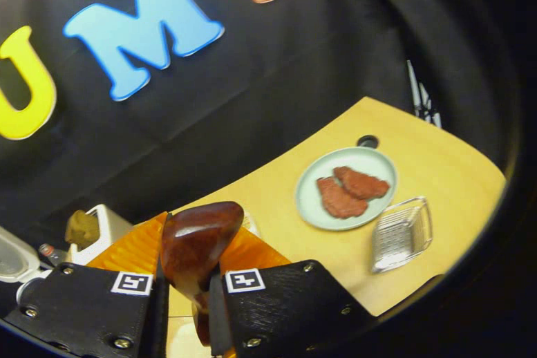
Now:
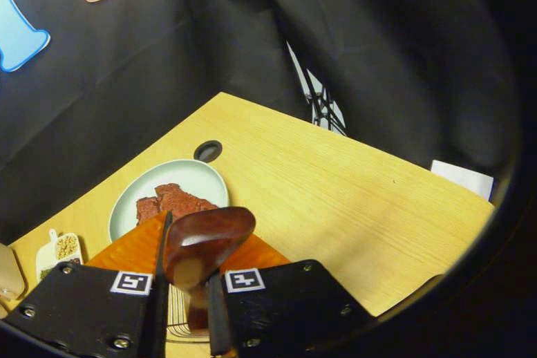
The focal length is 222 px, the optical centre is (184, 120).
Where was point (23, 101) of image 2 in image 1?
[196, 85]
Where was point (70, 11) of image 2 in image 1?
[237, 8]
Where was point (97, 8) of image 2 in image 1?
[263, 9]
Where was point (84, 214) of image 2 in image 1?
[249, 194]
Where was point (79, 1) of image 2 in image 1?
[246, 0]
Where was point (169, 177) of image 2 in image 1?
[344, 162]
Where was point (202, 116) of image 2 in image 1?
[355, 114]
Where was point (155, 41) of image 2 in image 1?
[314, 45]
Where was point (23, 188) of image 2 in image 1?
[174, 168]
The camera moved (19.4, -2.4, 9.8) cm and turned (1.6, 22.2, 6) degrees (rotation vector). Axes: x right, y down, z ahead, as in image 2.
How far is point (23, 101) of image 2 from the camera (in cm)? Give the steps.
Match in image 1: (196, 85)
Lens distortion: too large to triangulate
Depth ≈ 42.9 cm
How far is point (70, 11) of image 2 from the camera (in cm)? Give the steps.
Match in image 1: (237, 8)
Lens distortion: too large to triangulate
Depth ≈ 43.3 cm
